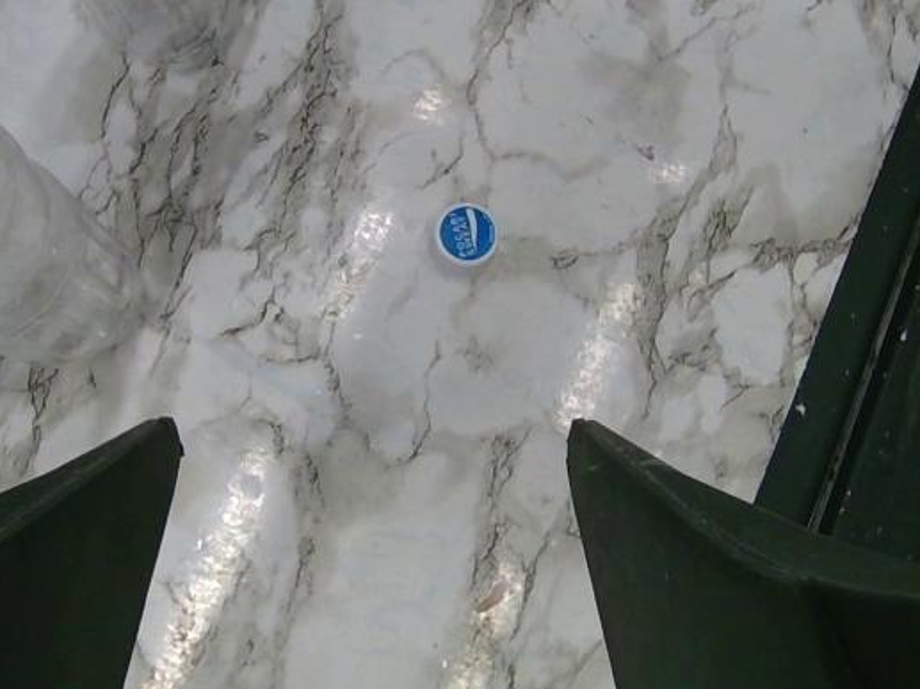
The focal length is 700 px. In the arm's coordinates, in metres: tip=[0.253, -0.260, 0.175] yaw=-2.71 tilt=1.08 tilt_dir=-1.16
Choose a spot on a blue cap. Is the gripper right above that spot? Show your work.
Blue cap: pixel (463, 234)
Spot straight below the gripper: (367, 464)
Offset right in the image ≈ 0.041 m
Offset up in the image ≈ 0.099 m
Image right, in the arm's axes = (cos(yaw), sin(yaw)) = (cos(-2.71), sin(-2.71)) = (-0.908, -0.418)
Image up, in the arm's axes = (-sin(yaw), cos(yaw)) = (0.418, -0.908)
Move = offset right × image right + offset up × image up = 0.041 × (-0.908, -0.418) + 0.099 × (0.418, -0.908) = (0.004, -0.107) m
Goal = tip + move = (0.253, -0.260) + (0.004, -0.107) = (0.257, -0.367) m
Distance to move = √(0.004² + (-0.107)²) = 0.107 m
Lined up (within 0.02 m)? 0.107 ≥ 0.02, so no
